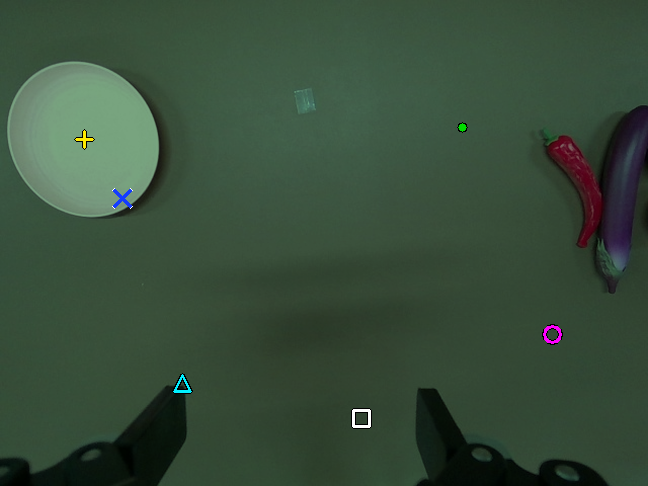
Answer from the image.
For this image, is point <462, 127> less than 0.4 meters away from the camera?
nope

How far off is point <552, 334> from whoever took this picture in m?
The camera sees point <552, 334> at a depth of 0.586 meters.

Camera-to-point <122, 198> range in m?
The camera sees point <122, 198> at a depth of 0.541 meters.

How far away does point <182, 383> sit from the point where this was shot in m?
From the viewpoint of this photo, point <182, 383> is 0.613 meters away.

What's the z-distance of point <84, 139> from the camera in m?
From the viewpoint of this photo, point <84, 139> is 0.528 meters away.

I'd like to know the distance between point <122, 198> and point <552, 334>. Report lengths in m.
The actual distance between point <122, 198> and point <552, 334> is close to 0.656 meters.

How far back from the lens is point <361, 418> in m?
In camera coordinates, point <361, 418> has a depth of 0.622 meters.

